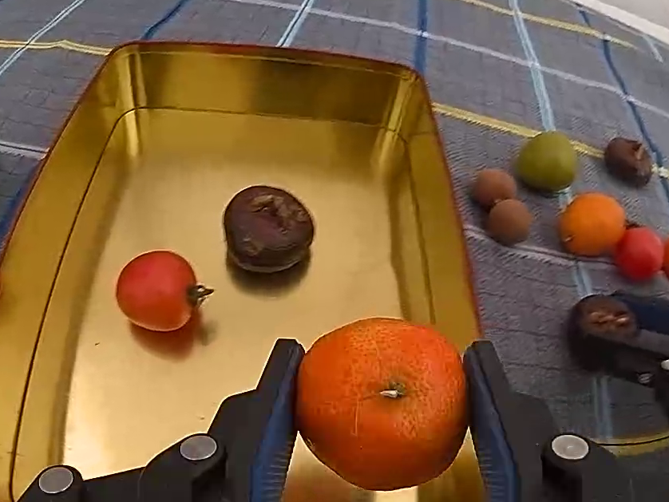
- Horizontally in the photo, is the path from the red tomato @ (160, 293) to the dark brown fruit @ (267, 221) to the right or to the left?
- Right.
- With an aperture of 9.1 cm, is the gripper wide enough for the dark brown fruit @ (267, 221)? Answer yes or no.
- Yes.
